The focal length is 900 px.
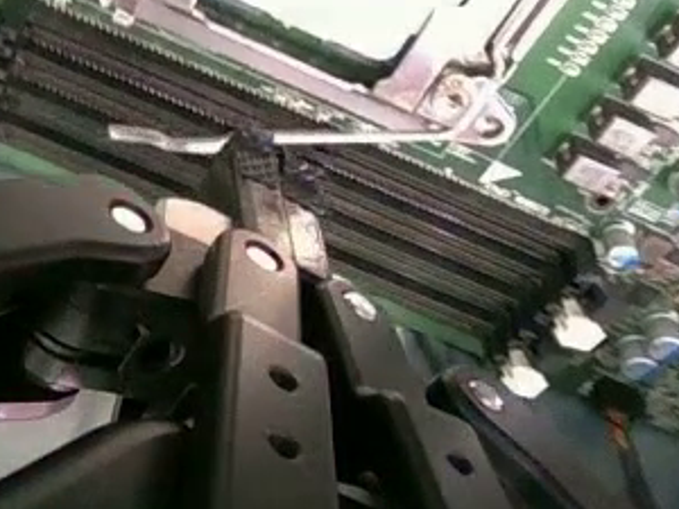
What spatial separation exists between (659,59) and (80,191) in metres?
0.122

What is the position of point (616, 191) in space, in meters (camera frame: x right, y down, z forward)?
(0.059, -0.014, 0.206)

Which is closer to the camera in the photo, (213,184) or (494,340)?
(213,184)

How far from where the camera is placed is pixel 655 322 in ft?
0.757

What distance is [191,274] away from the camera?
11.6 centimetres

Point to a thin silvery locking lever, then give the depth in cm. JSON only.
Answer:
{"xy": [168, 139], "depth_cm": 19.8}

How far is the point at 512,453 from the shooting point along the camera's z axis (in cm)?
11.4

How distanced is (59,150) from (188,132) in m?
0.032

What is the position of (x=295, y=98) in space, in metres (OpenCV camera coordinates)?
(-0.010, -0.034, 0.195)

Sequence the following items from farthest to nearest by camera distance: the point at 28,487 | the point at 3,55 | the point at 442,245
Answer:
the point at 442,245, the point at 3,55, the point at 28,487

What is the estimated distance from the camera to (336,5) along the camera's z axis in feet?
0.560

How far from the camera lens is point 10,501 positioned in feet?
0.225

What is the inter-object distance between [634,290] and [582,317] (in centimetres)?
2.2

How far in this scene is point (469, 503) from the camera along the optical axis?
90 mm

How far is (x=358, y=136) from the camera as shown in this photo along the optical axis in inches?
7.84

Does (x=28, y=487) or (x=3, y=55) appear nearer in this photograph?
(x=28, y=487)

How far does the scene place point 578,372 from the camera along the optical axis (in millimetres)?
248

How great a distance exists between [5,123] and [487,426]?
13.3 cm
